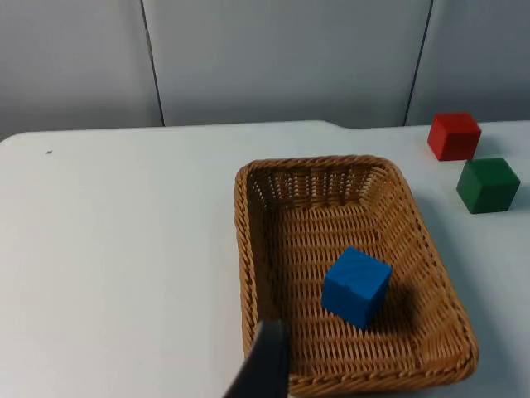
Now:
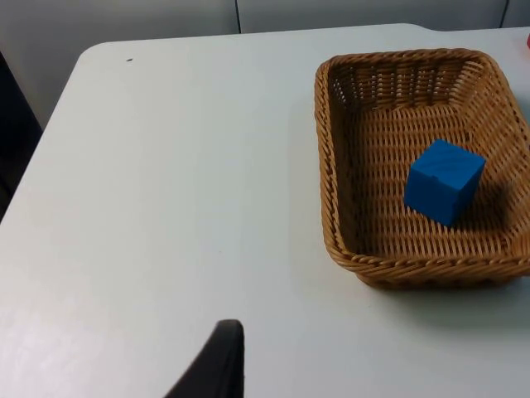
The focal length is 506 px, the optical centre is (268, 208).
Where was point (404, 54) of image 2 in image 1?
[316, 160]
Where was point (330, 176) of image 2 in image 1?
[249, 286]
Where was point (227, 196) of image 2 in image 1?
[148, 301]
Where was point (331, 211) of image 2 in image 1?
[251, 324]
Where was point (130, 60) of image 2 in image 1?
[49, 152]
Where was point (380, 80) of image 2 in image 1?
[296, 182]
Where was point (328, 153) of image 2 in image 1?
[247, 262]
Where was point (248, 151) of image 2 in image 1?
[170, 251]
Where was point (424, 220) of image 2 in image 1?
[340, 322]
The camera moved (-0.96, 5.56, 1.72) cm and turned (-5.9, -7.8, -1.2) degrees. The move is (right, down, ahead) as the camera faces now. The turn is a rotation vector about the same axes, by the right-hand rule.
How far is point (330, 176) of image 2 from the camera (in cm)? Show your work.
Same point in image 1: (249, 286)
Lens distortion: small
With the camera's turn undone = (249, 286) rotated by (5.9, 7.8, 1.2) degrees = (317, 234)
Parallax in y = 234 - 176 = 58 px
Pixels from centre = 234 - 208 = 26 px
Depth = (focal length * move down - pixels from centre * move ahead) / parallax = (506 * 5.56 - 26 * 1.72) / 58 = (2813.36 - 44.72) / 58 = 2768.64 / 58 = 47.7 cm
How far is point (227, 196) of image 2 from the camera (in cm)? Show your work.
Same point in image 1: (148, 301)
Lens distortion: small
With the camera's turn undone = (148, 301) rotated by (5.9, 7.8, 1.2) degrees = (219, 245)
Parallax in y = 245 - 196 = 49 px
Pixels from centre = 245 - 208 = 37 px
Depth = (focal length * move down - pixels from centre * move ahead) / parallax = (506 * 5.56 - 37 * 1.72) / 49 = (2813.36 - 63.64) / 49 = 2749.72 / 49 = 56.1 cm
